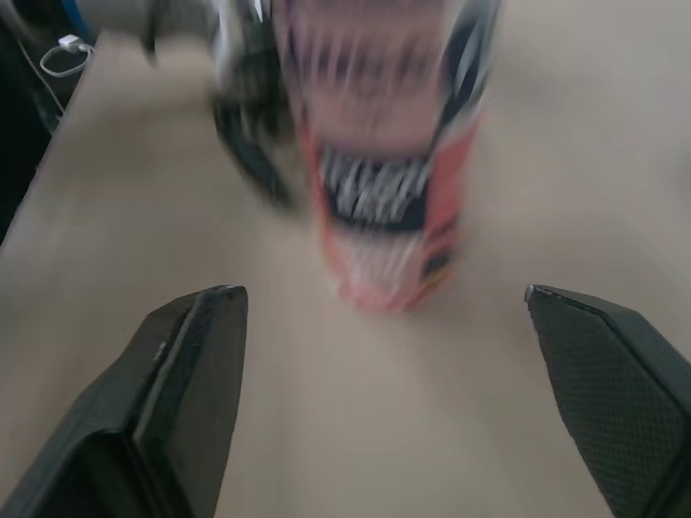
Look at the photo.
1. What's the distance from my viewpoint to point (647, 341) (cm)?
about 6.8 cm
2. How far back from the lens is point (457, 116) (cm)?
about 11.9 cm
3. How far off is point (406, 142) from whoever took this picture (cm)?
about 12.2 cm
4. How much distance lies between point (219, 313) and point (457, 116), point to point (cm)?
about 8.5 cm
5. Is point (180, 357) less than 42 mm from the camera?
no
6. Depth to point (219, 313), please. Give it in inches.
about 3.1 in
